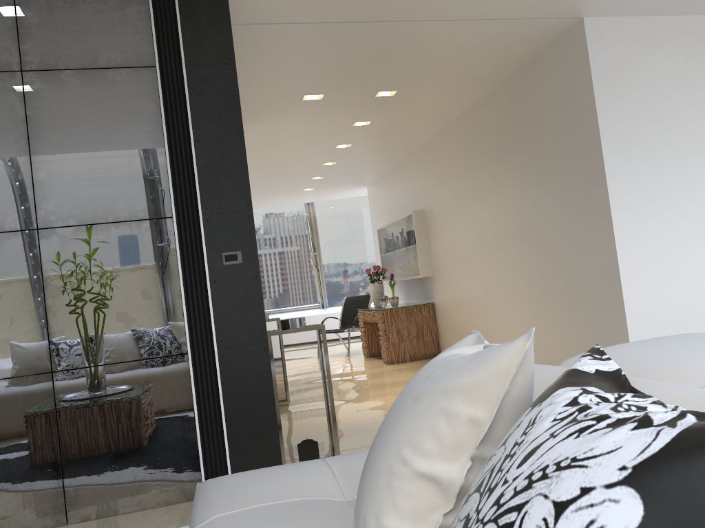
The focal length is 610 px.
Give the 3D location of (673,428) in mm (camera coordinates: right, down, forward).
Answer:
(296, 152, 563)

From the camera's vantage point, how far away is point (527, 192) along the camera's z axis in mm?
5709

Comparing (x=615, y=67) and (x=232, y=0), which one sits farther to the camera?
(x=615, y=67)

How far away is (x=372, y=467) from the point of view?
3.60 ft

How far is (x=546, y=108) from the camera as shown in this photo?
17.2ft

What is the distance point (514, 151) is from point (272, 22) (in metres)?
2.80

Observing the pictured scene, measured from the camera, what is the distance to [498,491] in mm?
697

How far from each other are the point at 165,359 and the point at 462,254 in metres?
4.62

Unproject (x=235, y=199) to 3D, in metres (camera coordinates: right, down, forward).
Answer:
(-0.68, -0.38, 3.55)

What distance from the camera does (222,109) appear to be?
3.57 meters

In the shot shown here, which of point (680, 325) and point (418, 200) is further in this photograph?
point (418, 200)

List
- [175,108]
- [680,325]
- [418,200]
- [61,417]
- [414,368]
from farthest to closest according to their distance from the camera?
1. [418,200]
2. [414,368]
3. [680,325]
4. [175,108]
5. [61,417]

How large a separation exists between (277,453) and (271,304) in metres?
10.4

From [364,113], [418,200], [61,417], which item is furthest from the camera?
[418,200]

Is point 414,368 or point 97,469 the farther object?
point 414,368

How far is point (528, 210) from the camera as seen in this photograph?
5.73 meters

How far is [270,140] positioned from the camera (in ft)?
23.3

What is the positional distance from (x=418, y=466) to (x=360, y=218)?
1250 cm

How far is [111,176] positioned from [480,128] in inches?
166

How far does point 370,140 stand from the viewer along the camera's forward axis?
7.69 metres

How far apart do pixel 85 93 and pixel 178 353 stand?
1.55 metres

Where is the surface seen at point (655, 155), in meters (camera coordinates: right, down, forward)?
(2.33, -0.83, 4.70)

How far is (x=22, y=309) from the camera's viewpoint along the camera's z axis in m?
3.26
